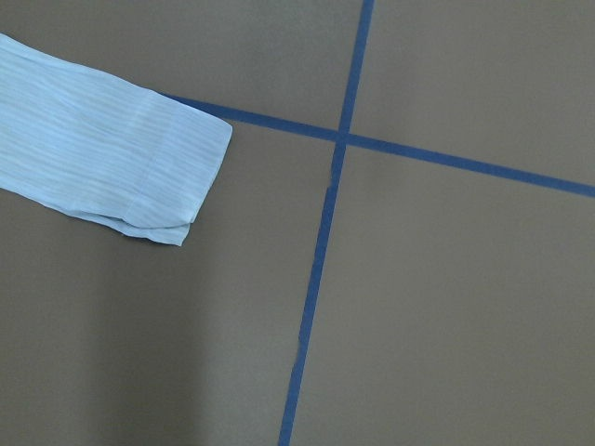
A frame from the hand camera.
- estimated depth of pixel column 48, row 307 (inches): 14.0
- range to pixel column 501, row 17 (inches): 15.4
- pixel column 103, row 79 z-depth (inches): 14.2
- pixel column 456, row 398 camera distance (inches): 15.2
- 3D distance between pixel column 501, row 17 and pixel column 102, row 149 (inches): 14.7
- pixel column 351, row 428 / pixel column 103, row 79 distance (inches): 14.5
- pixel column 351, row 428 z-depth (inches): 14.9
